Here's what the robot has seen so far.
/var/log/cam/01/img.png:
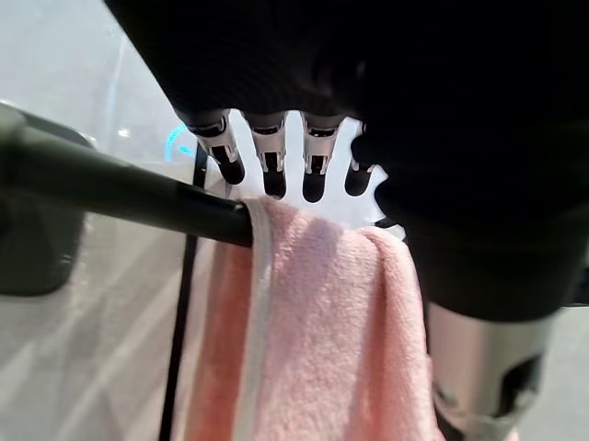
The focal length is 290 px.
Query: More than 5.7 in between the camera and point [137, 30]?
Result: No
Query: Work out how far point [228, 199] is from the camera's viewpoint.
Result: Measured from the camera, point [228, 199] is 5.0 in away.
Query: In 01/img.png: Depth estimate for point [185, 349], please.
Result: The depth of point [185, 349] is 5.5 in.
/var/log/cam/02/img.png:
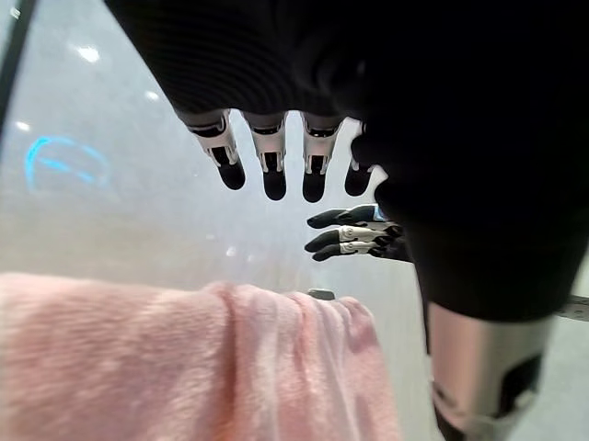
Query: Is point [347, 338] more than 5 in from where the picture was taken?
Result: Yes
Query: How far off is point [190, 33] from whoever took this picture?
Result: The scene depth at point [190, 33] is 2.4 in.
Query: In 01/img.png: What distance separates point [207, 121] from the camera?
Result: The range from the camera to point [207, 121] is 4.2 in.
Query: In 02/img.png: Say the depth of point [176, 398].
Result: Point [176, 398] lies at roughly 5.0 in from the camera.
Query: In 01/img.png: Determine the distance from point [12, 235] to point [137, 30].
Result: The vector from point [12, 235] to point [137, 30] has a length of 3.5 in.
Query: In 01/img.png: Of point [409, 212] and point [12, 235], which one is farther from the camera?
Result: Of the two, point [12, 235] and point [409, 212], the farther is point [12, 235].
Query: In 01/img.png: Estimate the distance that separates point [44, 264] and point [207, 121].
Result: The distance separating point [44, 264] and point [207, 121] is roughly 3.2 in.
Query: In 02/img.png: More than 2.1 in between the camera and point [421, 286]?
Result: Yes
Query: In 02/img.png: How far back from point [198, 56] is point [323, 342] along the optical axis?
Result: Point [323, 342] is farther from the camera than point [198, 56] by 5.3 in.
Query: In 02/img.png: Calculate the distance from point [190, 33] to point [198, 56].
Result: The Euclidean distance from point [190, 33] to point [198, 56] measures 0.3 in.
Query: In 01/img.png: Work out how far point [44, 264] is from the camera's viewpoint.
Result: Point [44, 264] is at a depth of 4.2 in.
